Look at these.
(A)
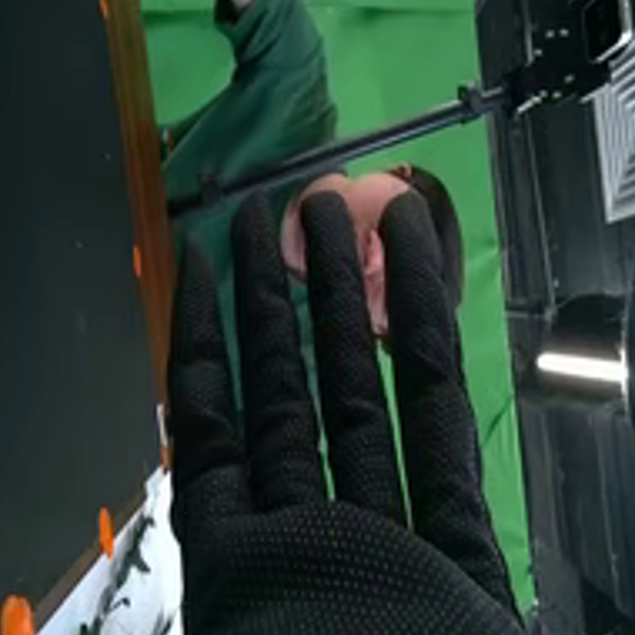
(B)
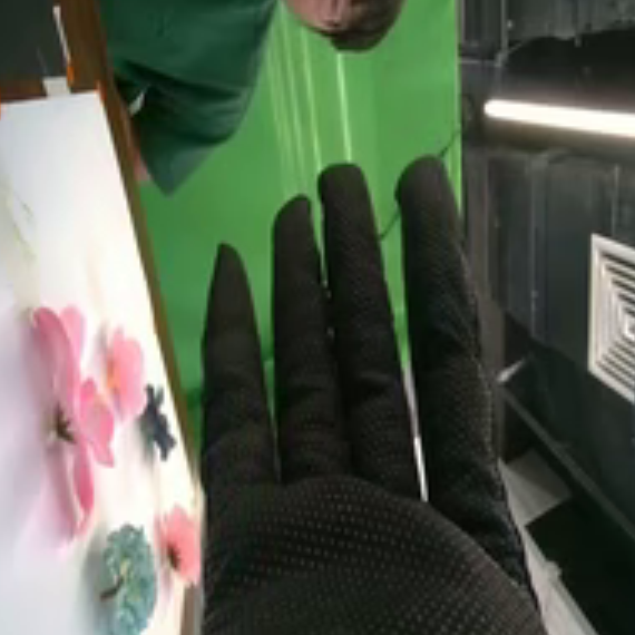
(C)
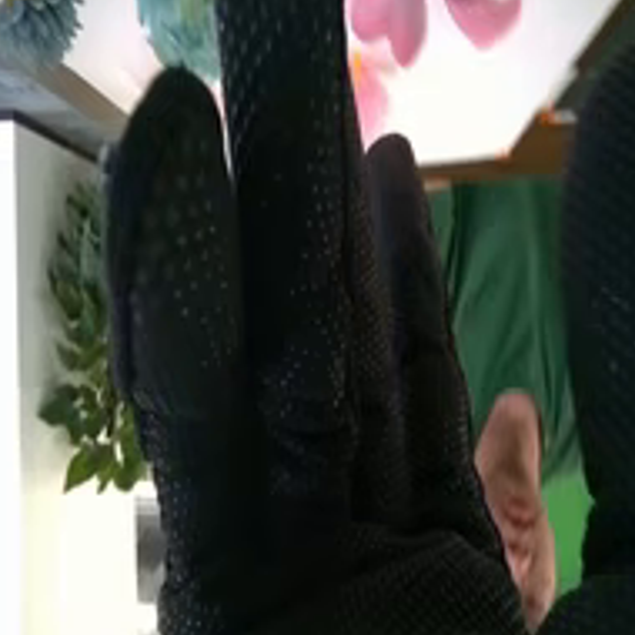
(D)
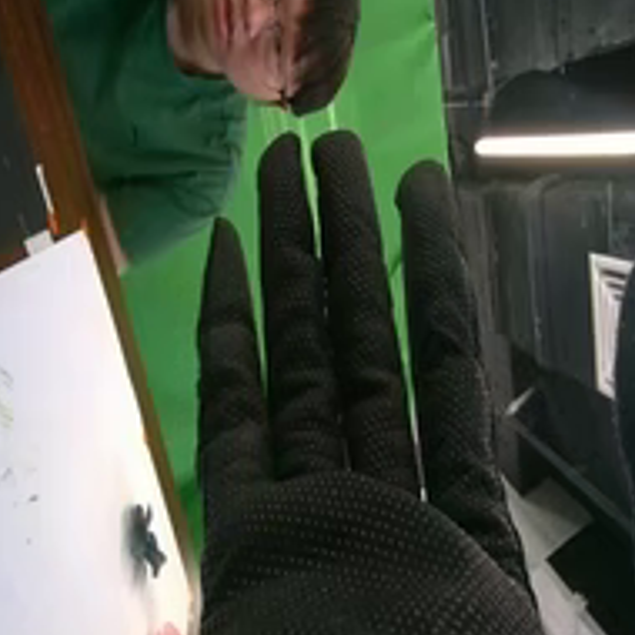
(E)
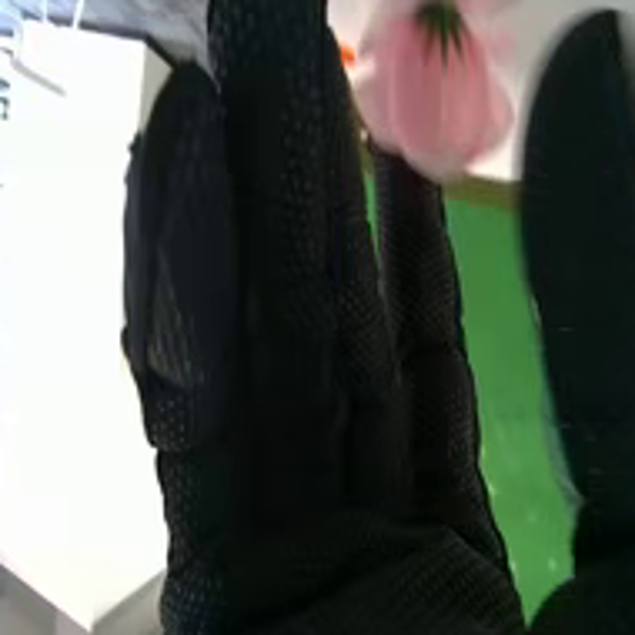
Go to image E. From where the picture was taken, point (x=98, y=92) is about 227.4 centimeters away.
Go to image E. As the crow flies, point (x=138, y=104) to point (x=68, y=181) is 50.2 centimeters.
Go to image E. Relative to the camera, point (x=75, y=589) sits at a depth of 232.5 centimeters.
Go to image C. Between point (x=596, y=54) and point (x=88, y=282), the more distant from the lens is point (x=88, y=282).
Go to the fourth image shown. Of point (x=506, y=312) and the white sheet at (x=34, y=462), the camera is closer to the white sheet at (x=34, y=462).
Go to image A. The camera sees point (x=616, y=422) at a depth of 181.5 centimeters.
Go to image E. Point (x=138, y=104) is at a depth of 221.9 centimeters.
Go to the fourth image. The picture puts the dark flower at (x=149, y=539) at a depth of 36.7 centimeters.
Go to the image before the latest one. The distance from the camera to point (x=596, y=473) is 212.5 centimeters.
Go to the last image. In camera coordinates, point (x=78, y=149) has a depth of 228.1 centimeters.
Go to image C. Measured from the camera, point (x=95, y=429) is 241.7 centimeters away.
